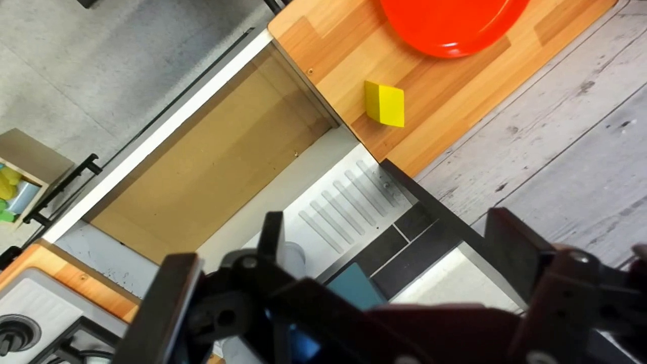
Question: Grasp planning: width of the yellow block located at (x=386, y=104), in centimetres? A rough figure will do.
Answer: 4 centimetres

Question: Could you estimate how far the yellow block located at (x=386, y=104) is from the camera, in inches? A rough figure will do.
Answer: 15 inches

